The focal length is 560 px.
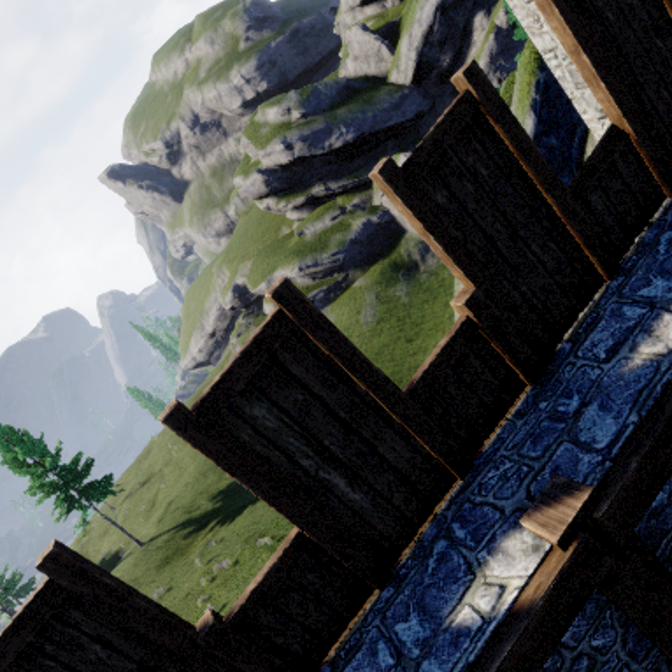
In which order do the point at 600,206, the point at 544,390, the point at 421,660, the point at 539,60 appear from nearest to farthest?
the point at 421,660
the point at 544,390
the point at 600,206
the point at 539,60

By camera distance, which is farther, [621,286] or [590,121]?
[590,121]

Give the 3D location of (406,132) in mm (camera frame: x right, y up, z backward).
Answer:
(6048, 17950, -50963)

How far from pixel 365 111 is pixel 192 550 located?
37.0 meters

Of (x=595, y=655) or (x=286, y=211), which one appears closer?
(x=595, y=655)

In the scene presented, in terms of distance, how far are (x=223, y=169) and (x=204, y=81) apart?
36.0 feet

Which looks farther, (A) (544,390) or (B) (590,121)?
(B) (590,121)

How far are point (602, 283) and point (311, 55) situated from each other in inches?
2885

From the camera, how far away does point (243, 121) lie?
7479 centimetres

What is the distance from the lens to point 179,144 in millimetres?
79243

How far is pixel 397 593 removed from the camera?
3.90 m

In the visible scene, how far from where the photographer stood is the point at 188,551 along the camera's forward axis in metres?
36.6

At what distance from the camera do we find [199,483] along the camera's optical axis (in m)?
43.8

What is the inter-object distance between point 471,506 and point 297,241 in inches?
1968

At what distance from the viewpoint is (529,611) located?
10.5ft

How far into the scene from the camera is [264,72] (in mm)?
67649

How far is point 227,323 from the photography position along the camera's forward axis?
66584 millimetres

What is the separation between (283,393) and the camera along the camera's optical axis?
12.0 feet

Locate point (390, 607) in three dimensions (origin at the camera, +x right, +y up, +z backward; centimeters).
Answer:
(37, -189, -385)

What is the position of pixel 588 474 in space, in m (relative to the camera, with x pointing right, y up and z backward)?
(1.55, -0.86, -3.52)

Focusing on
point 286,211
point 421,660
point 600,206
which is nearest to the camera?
point 421,660

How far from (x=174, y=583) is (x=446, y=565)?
33521 mm

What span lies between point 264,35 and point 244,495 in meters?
57.3
